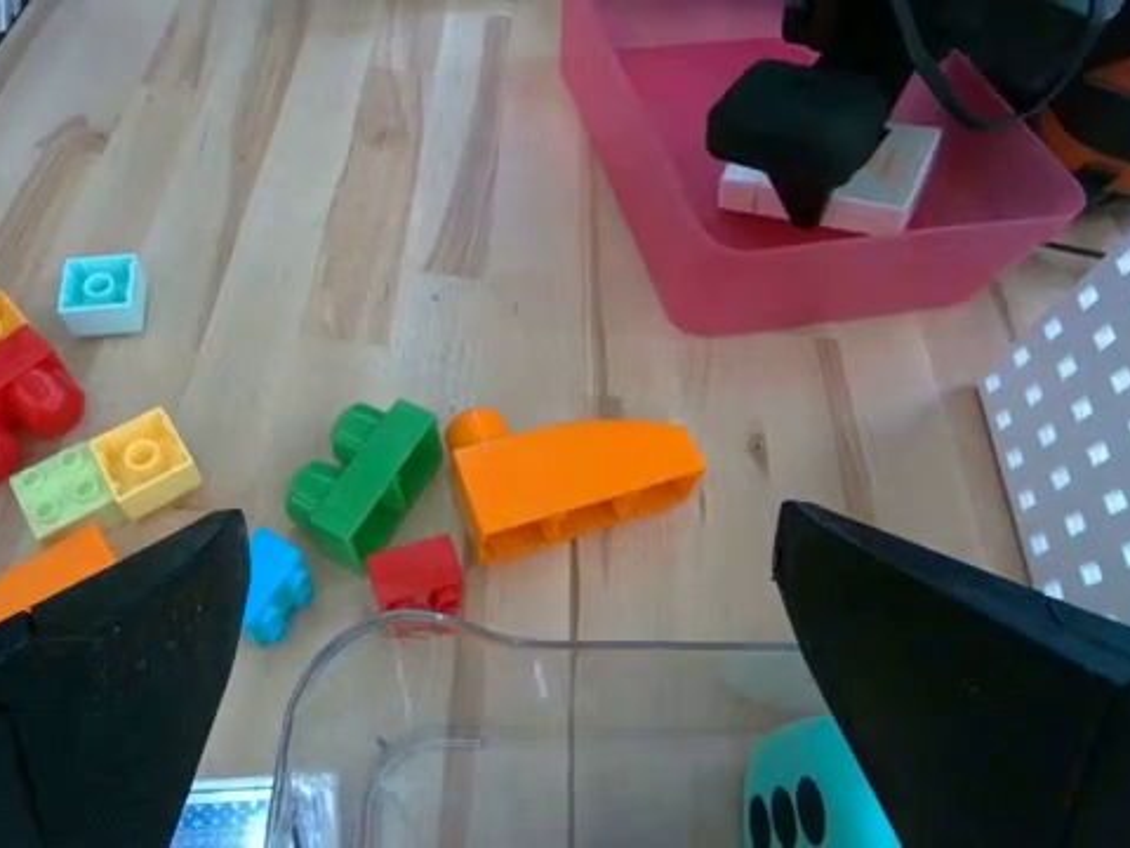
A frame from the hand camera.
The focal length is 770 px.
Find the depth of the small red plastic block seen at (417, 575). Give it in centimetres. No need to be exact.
The depth is 27 cm.
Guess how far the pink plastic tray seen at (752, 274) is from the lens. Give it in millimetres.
Somewhere near 329 mm.
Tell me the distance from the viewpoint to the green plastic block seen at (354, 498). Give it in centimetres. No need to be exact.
Somewhere near 29 cm.
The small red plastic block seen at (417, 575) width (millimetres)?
Somewhere near 32 mm.
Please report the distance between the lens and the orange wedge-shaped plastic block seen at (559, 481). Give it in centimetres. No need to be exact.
Looks like 30 cm.
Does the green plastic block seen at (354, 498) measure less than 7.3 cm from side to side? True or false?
True.
